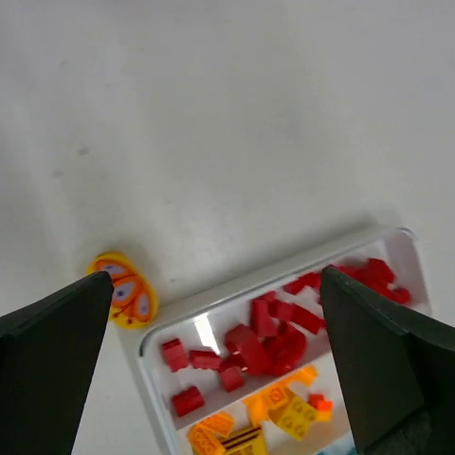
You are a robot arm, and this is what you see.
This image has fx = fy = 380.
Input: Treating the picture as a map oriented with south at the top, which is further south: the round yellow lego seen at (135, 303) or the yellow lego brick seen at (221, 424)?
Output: The round yellow lego
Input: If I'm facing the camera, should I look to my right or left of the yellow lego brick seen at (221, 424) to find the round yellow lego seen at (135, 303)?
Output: Right
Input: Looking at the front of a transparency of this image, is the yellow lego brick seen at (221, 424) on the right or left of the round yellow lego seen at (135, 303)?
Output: Right
